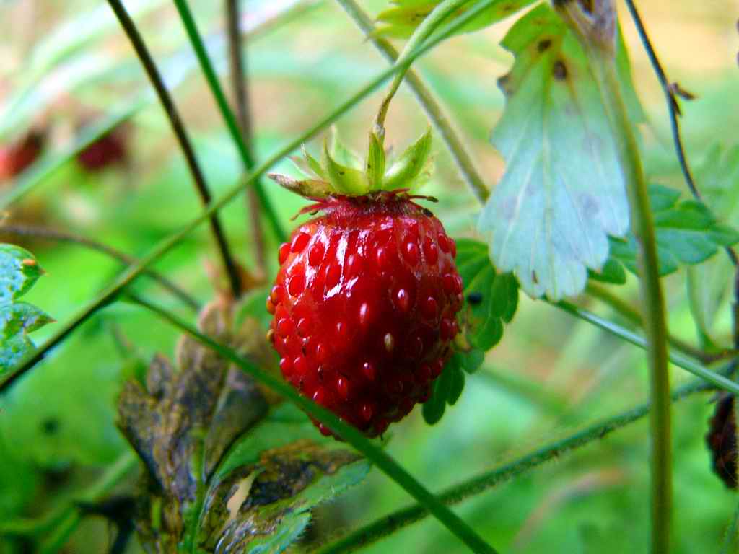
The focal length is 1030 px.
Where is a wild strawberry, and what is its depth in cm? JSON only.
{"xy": [364, 305], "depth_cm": 5.6}
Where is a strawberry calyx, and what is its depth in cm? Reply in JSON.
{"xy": [360, 173], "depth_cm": 6.0}
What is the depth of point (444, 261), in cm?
5.8
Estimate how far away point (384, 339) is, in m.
0.056
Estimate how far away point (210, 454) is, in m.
0.062
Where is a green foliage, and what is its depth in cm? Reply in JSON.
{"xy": [553, 164], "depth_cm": 6.0}
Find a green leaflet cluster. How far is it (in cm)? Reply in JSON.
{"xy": [473, 323], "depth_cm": 6.3}
